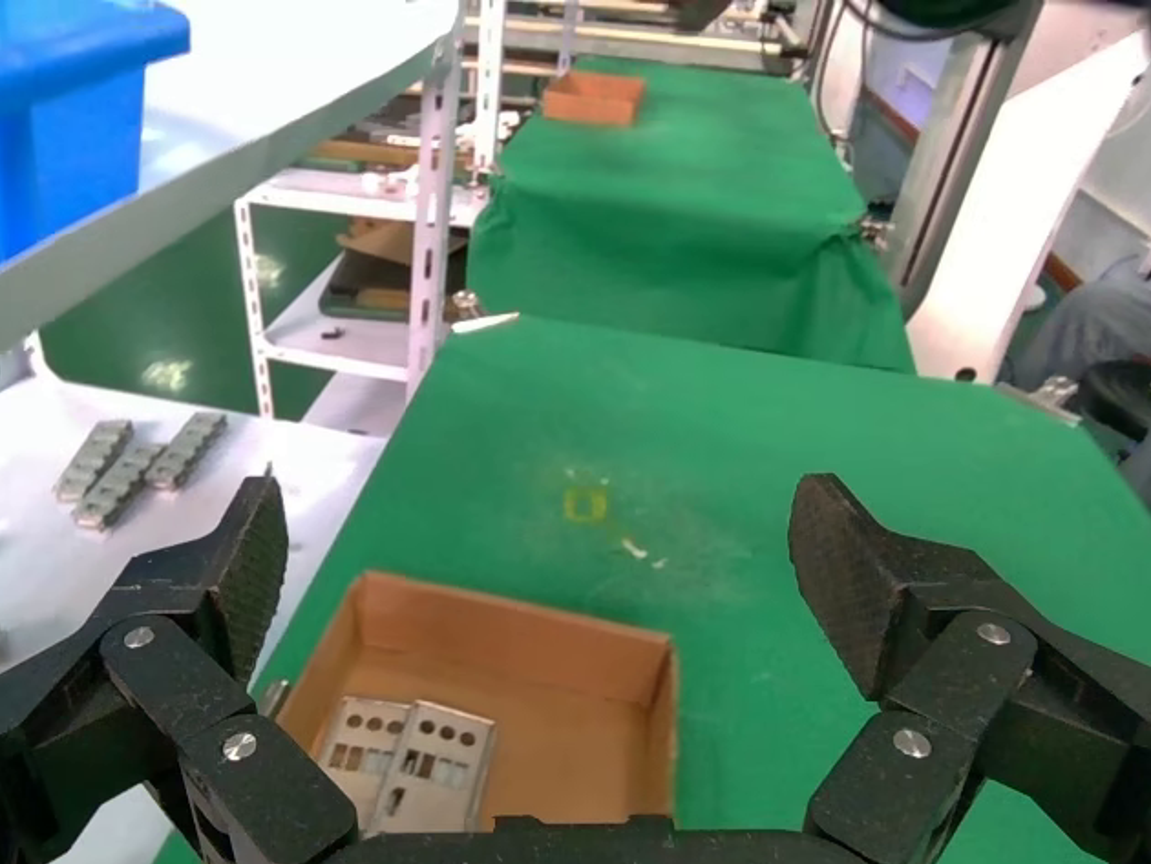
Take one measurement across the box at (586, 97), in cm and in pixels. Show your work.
Actual size ≈ 17.6 cm
Edge pixels: (545, 92), (638, 104)
Size in pixels = √((638 − 545)² + (104 − 92)²) = 94 px
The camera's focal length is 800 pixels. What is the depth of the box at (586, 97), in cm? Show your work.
Depth = focal length × actual size ÷ size in pixels = 800 × 17.6 ÷ 94 = 149.8 cm
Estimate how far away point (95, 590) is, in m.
0.638
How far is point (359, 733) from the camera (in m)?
0.411
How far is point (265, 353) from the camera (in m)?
1.637
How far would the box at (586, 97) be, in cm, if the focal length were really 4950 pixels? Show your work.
Depth = focal length × actual size ÷ size in pixels = 4950 × 17.6 ÷ 94 = 926.8 cm
